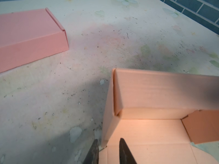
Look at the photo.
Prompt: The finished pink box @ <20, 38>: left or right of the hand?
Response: left

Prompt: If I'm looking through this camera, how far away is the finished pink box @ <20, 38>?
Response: 166 mm

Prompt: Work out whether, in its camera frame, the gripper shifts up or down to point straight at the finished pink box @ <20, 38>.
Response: up

